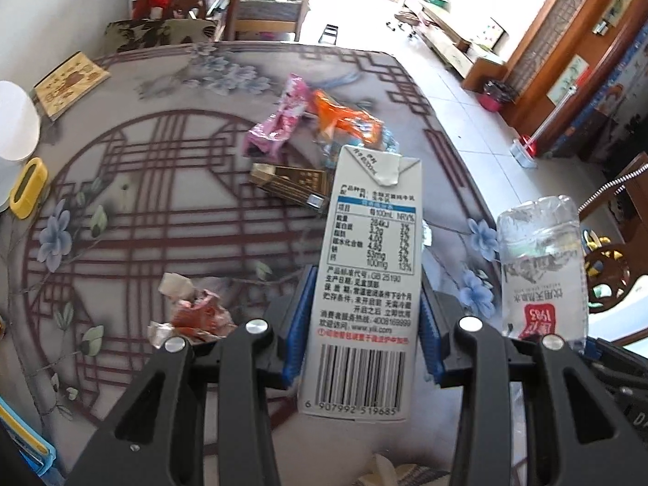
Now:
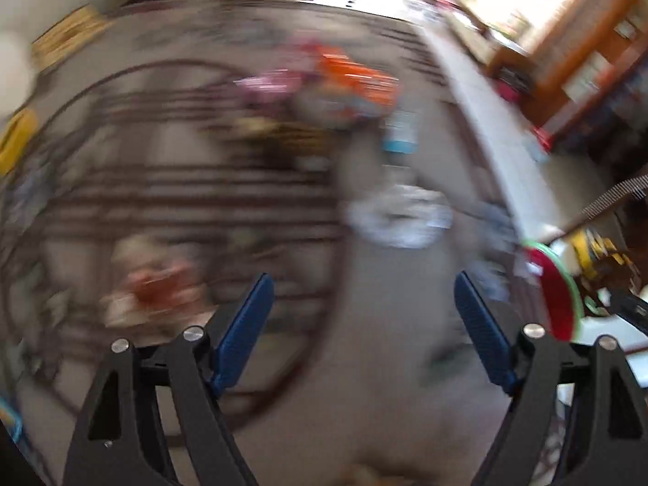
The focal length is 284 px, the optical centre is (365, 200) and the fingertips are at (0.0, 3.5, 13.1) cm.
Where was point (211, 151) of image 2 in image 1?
[226, 193]
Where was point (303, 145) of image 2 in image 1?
[309, 183]
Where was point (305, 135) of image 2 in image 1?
[310, 174]
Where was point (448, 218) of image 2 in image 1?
[439, 236]
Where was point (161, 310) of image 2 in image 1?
[197, 333]
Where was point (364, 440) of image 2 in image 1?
[379, 432]
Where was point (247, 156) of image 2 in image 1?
[259, 196]
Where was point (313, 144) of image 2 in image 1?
[318, 182]
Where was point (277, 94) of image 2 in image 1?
[280, 139]
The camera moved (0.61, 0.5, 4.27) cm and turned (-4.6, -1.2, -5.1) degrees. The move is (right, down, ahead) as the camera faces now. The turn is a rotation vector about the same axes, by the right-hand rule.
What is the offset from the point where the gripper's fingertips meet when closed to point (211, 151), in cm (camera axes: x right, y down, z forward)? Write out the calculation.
In image 1: (226, 193)
Lens distortion: too large to triangulate
Depth ≈ 25.1 cm
Right of the camera ≈ -15.3 cm
Down from the camera ≈ -4.9 cm
From the fingertips = (right, down, depth) - fingertips = (-15.3, -4.9, 25.1) - (0.0, 3.5, 13.1) = (-15.3, -8.4, 12.0) cm
Between the fingers? no
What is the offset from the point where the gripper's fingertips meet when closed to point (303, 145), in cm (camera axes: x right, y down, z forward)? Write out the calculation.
In image 1: (309, 183)
Lens distortion: too large to triangulate
Depth ≈ 26.6 cm
Right of the camera ≈ -6.0 cm
Down from the camera ≈ -5.3 cm
From the fingertips = (right, down, depth) - fingertips = (-6.0, -5.3, 26.6) - (0.0, 3.5, 13.1) = (-6.0, -8.8, 13.5) cm
Between the fingers? no
